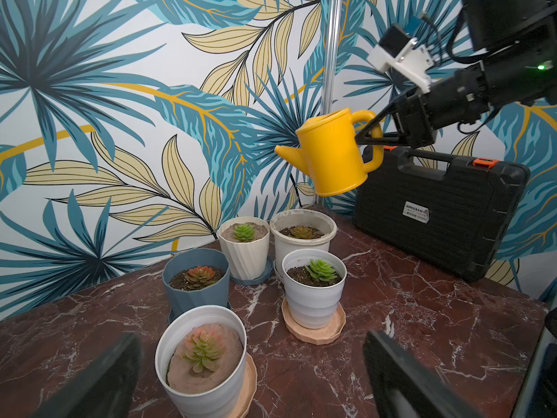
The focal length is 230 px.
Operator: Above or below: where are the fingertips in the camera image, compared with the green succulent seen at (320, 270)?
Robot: Below.
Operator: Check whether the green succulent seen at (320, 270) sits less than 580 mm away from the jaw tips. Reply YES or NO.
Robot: YES.
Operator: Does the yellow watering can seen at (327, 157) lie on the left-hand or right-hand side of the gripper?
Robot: Right.
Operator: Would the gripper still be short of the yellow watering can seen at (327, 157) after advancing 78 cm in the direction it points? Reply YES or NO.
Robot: NO.
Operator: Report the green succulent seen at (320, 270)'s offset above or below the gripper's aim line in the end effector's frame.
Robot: Down 240 mm.
